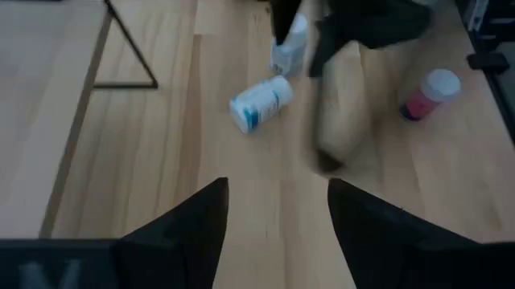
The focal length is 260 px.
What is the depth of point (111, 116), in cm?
38.1
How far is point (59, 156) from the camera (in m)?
0.202
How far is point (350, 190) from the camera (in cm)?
9.2
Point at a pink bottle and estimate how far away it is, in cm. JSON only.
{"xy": [438, 91], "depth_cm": 31.3}
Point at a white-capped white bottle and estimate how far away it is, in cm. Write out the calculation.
Position in the image: (256, 104)
Endpoints: (252, 87), (271, 115)
Size in pixels = √((271 − 252)² + (115 − 87)²) = 34 px
True size ≈ 4.5 cm
Distance = focal length × true size / size in pixels = 260 × 4.5 / 34 = 34.4 cm
